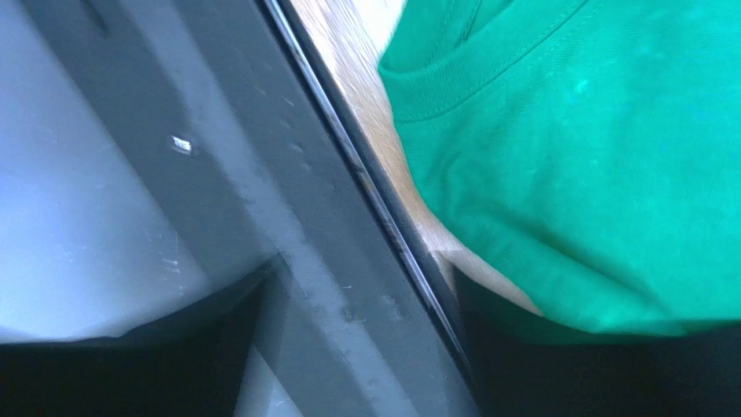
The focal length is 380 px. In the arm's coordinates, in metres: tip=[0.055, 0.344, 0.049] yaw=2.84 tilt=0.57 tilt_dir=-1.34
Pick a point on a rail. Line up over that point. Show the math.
Rail: pixel (373, 192)
Going straight down, the gripper lands at: (387, 221)
Gap right in the picture ≈ -0.008 m
Gap up in the picture ≈ 0.014 m
Picture right, in the arm's axes = (cos(yaw), sin(yaw)) = (cos(2.84), sin(2.84)) = (-0.955, 0.297)
Picture up, in the arm's axes = (-sin(yaw), cos(yaw)) = (-0.297, -0.955)
Move = gap right · picture right + gap up · picture up = -0.008 · (-0.955, 0.297) + 0.014 · (-0.297, -0.955) = (0.003, -0.016) m
New position = tip + move = (0.055, 0.344) + (0.003, -0.016) = (0.058, 0.328) m
Distance to move = √(0.003² + (-0.016)²) = 0.016 m
Lined up to begin with (within 0.02 m)? 0.016 < 0.02, so yes
